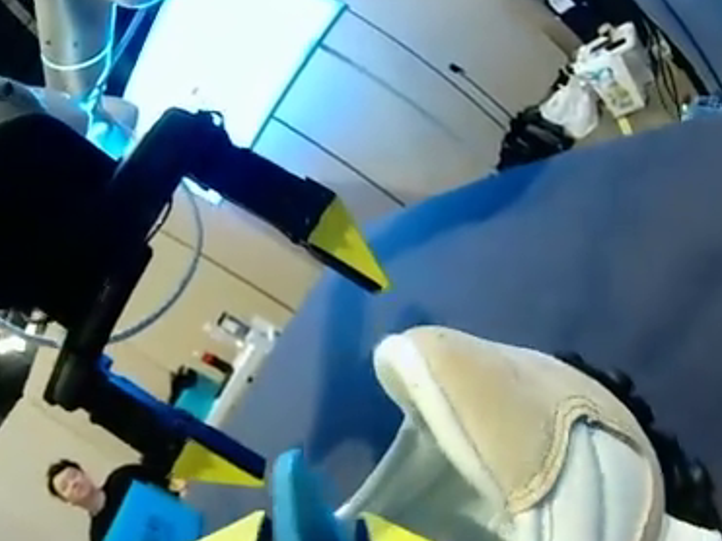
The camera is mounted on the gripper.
Input: Depth to the spot at 205,413, please.
Output: approx. 5.7 feet
Input: For this image, determine the depth of the spot at 119,479.
Output: approx. 4.7 feet
Input: Which sits closer to the camera, the spot at 322,308 or the spot at 84,407, in this frame?
Output: the spot at 84,407
Input: how far away is the spot at 205,413 from the spot at 545,108
Output: approx. 7.7 feet
Input: Which object, the spot at 240,283 or the spot at 633,448, has more distance to the camera?
Output: the spot at 240,283
Input: need distance the spot at 633,448 to the spot at 119,479
Output: approx. 6.5 feet
Input: Distance between the spot at 322,308 and the spot at 84,407 please
Output: approx. 2.1 feet
